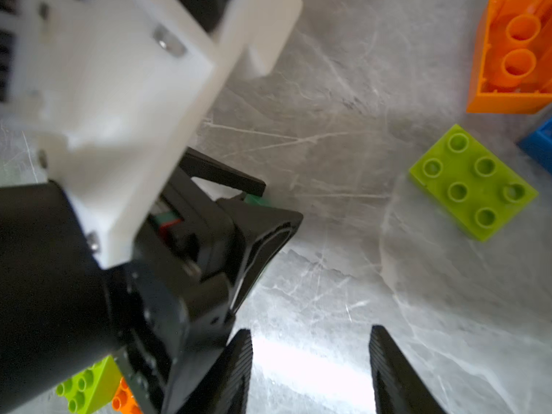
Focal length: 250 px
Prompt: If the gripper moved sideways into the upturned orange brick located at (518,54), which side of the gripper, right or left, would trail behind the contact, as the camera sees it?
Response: left

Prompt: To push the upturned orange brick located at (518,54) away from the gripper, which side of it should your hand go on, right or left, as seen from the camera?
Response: left

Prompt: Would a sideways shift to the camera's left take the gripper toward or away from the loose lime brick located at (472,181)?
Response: away from

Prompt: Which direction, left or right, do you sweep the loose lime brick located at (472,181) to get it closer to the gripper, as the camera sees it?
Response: left

